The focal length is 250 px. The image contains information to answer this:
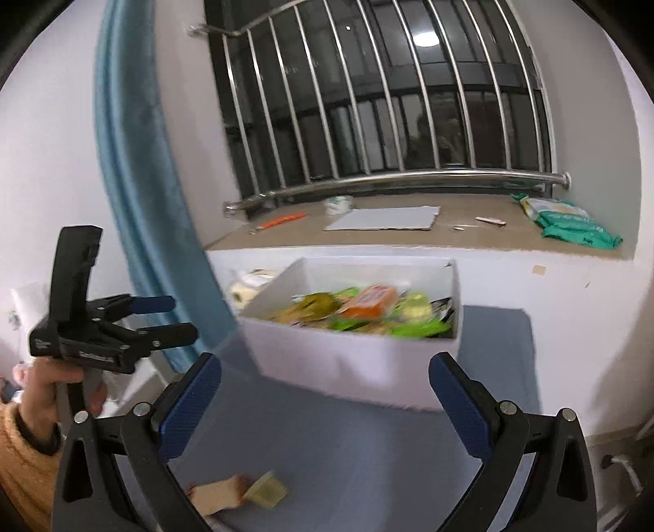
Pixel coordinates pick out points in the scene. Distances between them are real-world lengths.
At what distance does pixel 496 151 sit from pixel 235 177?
0.977 meters

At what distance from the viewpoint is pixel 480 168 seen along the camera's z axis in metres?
0.631

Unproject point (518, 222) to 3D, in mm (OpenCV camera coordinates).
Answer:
(466, -142, 449)

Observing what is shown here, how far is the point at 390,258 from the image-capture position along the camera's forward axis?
411mm

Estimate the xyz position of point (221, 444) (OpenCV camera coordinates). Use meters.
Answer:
(-0.136, 0.218, 0.269)

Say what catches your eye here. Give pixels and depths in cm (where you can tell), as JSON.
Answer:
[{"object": "small yellowish snack", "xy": [266, 493], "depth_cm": 18.5}, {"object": "bread-like snack", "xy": [217, 493]}, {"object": "orange packet", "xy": [370, 301], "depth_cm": 34.7}, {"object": "blue curtain", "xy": [139, 184], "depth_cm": 51.4}, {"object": "white box", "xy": [352, 356], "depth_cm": 26.9}, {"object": "green packet", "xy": [572, 225]}]

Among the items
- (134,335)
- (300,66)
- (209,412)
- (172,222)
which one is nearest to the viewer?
(134,335)

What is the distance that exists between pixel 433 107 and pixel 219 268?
889 millimetres

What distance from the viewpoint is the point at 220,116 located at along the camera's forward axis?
0.786 m

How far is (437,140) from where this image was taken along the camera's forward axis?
68.3cm

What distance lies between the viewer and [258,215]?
42.14 inches

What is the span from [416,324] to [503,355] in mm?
172

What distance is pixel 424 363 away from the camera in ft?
0.762

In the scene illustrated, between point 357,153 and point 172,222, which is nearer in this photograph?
point 172,222

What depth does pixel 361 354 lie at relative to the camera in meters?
0.260

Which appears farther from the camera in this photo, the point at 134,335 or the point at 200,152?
the point at 200,152

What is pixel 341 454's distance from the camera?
0.241 m

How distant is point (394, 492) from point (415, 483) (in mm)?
25
